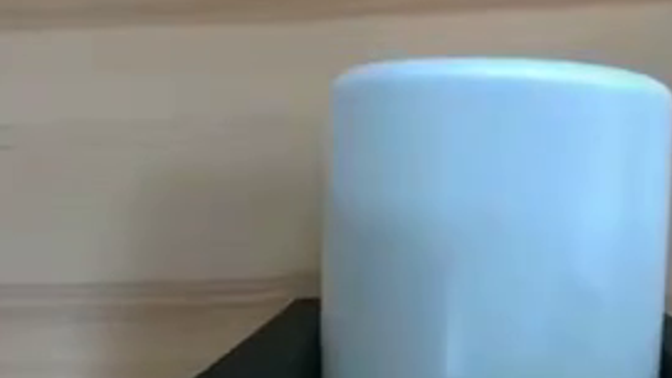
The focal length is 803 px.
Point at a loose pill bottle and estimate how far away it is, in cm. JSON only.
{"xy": [500, 314], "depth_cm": 7.9}
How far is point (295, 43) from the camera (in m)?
0.116
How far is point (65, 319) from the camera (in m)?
0.118
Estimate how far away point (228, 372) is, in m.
0.082
